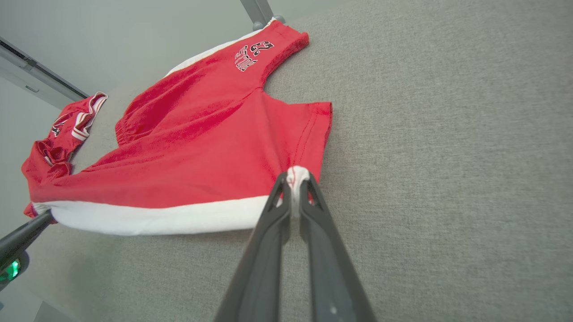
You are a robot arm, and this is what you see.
Q: I'd like the distance from the camera to the garment at (201, 143). [mm] Tell me briefly.
A: I'd estimate 250 millimeters.
Q: I'd like the distance from the camera to the spot at (503, 80). [mm] Tell me briefly.
A: I'd estimate 172 millimeters.
Q: I'd like the distance from the camera to the spot at (333, 23). [mm] Tell me briefly.
A: I'd estimate 301 millimeters.
Q: I'd like the distance from the camera to the spot at (497, 82). [mm] Tell me briefly.
A: I'd estimate 173 millimeters.
Q: I'd like the distance from the camera to the spot at (463, 263). [mm] Tell me briefly.
A: I'd estimate 134 millimeters.
Q: I'd like the distance from the camera to the spot at (130, 248). [mm] Tell me briefly.
A: I'd estimate 259 millimeters.
